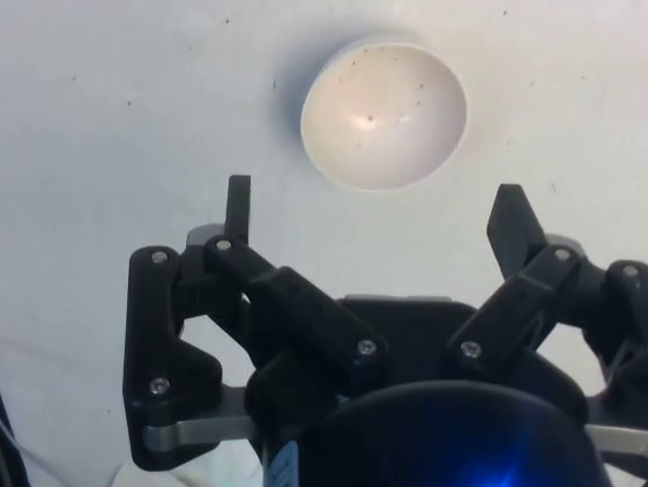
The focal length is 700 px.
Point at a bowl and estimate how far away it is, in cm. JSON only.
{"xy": [382, 112], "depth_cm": 54.5}
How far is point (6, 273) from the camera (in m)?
0.689
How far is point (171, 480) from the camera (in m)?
0.927
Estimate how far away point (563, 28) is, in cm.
50.2
